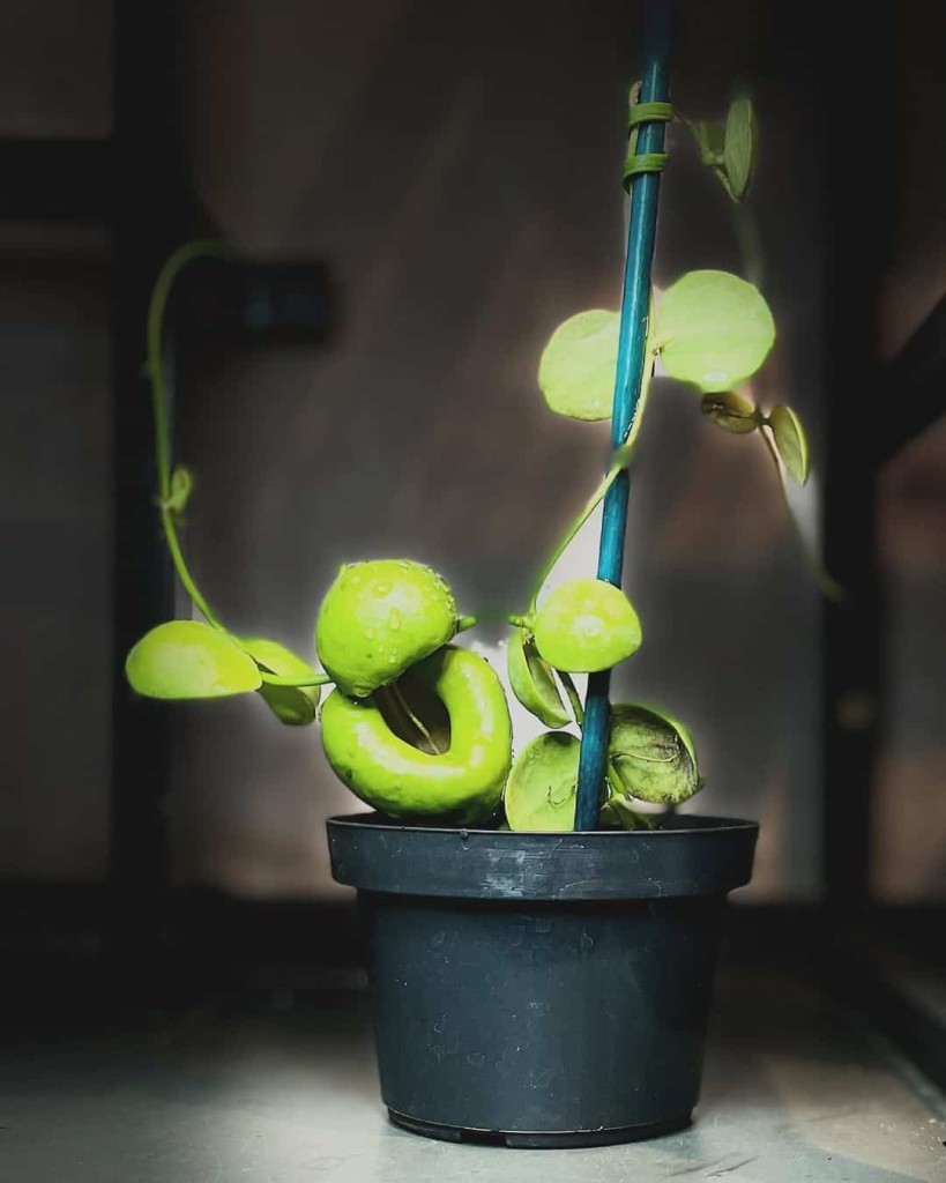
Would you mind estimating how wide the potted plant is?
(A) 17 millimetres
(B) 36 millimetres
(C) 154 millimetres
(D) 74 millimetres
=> C
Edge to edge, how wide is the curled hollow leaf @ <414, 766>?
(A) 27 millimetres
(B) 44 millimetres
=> B
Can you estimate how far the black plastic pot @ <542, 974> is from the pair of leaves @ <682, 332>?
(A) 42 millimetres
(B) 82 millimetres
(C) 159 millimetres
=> C
